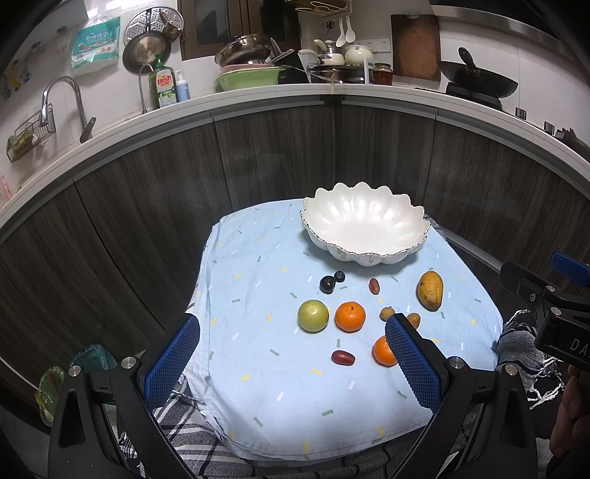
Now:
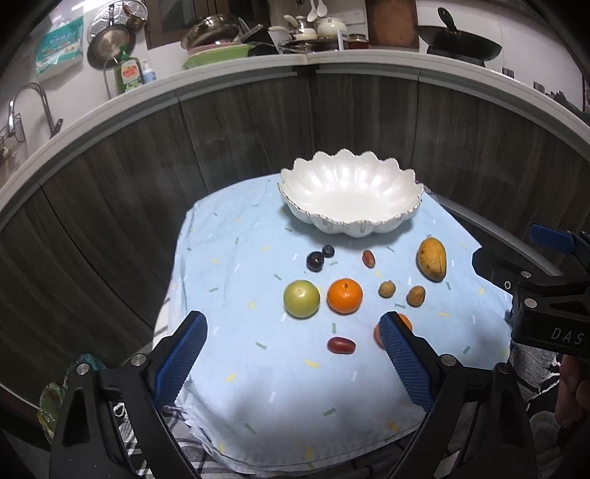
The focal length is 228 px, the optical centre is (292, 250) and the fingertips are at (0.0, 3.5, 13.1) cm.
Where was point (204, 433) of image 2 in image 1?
[217, 422]
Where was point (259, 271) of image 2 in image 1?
[277, 288]
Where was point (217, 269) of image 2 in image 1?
[240, 283]
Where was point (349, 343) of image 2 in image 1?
[350, 357]
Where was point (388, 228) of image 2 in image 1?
[394, 261]
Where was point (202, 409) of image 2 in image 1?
[219, 401]
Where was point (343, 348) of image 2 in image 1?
[344, 360]
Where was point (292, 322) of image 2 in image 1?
[303, 336]
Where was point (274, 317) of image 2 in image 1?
[288, 329]
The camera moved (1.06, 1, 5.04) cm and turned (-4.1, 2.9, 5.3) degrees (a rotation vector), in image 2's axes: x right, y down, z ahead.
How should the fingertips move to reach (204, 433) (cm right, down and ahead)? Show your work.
Match in image 1: (217, 422)
Lens distortion: too large to triangulate
Estimated depth ~ 16.9 cm
Right of the camera ~ -9.3 cm
Down from the camera ~ 19.5 cm
From the fingertips = (right, down, depth) - fingertips = (-9.3, 19.5, 16.9) - (0.0, 3.5, 13.1) = (-9.3, 16.0, 3.8) cm
Between the fingers? no
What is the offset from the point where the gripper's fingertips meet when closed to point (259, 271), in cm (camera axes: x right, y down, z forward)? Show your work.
Match in image 1: (277, 288)
Lens distortion: small
With the camera's turn undone = (277, 288) rotated by (4.1, -2.9, -5.3) degrees = (268, 273)
Shift in x = 268 - 259 = 9 px, too small to triangulate
Estimated depth ~ 35.5 cm
Right of the camera = (x - centre x) * depth / focal length = (259 - 292) * 35.5 / 228 = -5.1 cm
Down from the camera = (y - centre y) * depth / focal length = (271 - 250) * 35.5 / 228 = 3.3 cm
From the fingertips = (right, down, depth) - fingertips = (-5.1, 3.3, 35.5) - (0.0, 3.5, 13.1) = (-5.1, -0.2, 22.4) cm
Between the fingers? no
